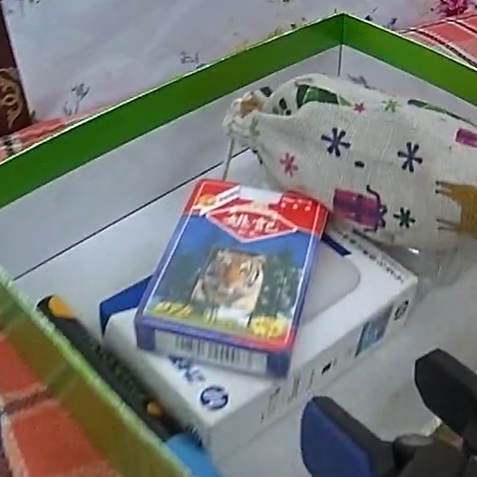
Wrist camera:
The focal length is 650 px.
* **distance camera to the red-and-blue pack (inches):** 9.4
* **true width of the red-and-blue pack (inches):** 2.2
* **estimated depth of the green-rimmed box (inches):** 13.0
